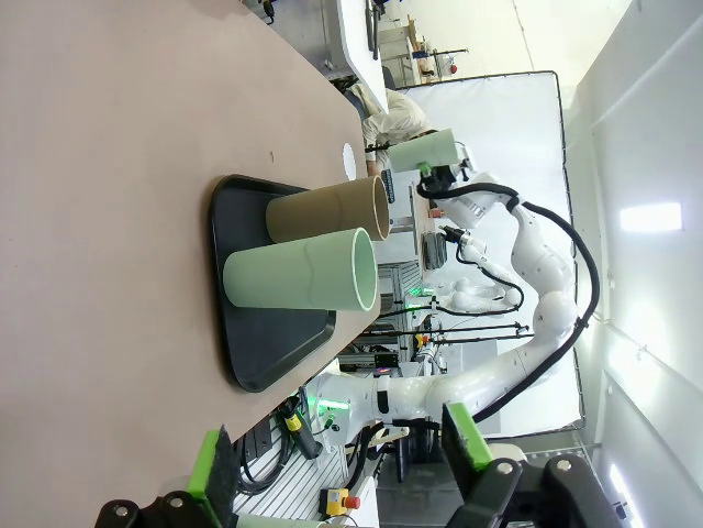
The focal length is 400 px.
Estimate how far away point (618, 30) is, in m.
2.038
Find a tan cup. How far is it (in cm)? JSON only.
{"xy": [355, 204], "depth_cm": 48.4}
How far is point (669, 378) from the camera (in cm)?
203.1
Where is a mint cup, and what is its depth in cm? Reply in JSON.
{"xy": [325, 272], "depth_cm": 38.5}
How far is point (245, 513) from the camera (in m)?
0.639
